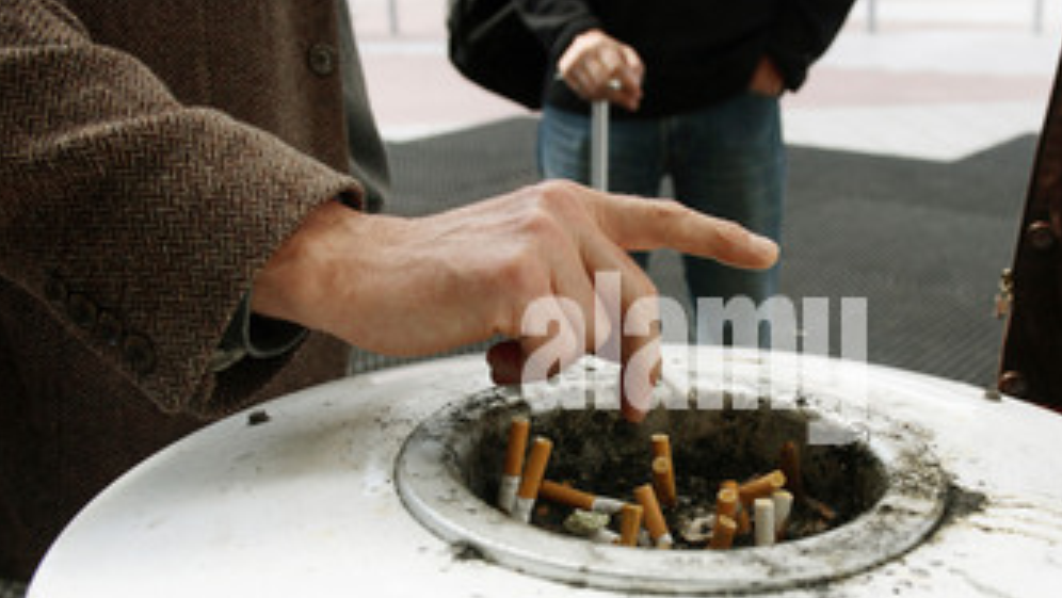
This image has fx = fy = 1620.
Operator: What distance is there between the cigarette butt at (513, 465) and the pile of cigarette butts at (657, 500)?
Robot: Approx. 0.068 meters.
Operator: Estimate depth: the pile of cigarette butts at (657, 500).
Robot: Approx. 0.669 meters.
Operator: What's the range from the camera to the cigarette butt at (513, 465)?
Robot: Approx. 0.633 meters.
